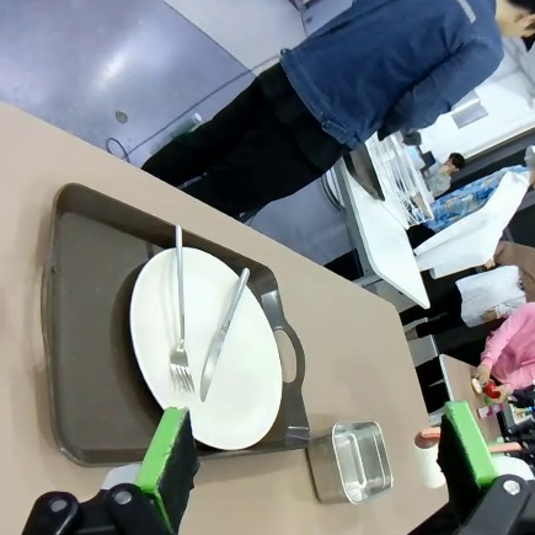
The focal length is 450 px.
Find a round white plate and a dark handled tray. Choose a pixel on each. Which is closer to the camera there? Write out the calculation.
Round white plate: pixel (228, 373), depth ~ 54.5 cm
Dark handled tray: pixel (85, 347), depth ~ 39.0 cm
Comparison: 39.0 < 54.5
Closer to the camera: dark handled tray
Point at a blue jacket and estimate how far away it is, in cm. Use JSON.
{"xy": [386, 64], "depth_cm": 99.0}
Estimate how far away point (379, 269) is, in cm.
142.6
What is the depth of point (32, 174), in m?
0.40
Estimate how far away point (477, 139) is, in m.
4.31
